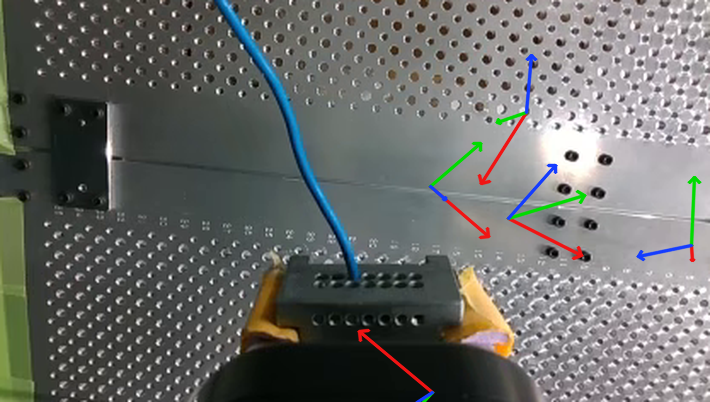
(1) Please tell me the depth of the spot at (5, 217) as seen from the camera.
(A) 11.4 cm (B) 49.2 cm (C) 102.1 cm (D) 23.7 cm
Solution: (B) 49.2 cm
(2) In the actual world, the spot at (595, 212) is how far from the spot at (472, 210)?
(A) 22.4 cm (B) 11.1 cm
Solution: (B) 11.1 cm
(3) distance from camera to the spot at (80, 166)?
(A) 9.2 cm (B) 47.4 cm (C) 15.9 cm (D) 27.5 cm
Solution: (B) 47.4 cm
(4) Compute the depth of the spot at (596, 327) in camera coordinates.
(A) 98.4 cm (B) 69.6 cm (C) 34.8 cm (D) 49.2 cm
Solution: (D) 49.2 cm
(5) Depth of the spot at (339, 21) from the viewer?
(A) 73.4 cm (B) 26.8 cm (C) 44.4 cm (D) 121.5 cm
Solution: (C) 44.4 cm
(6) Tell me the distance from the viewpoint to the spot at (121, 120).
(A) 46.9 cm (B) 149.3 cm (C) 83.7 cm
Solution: (A) 46.9 cm
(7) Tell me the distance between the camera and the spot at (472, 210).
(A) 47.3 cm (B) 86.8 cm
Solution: (A) 47.3 cm
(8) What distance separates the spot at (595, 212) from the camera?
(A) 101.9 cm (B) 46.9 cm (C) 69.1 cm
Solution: (B) 46.9 cm
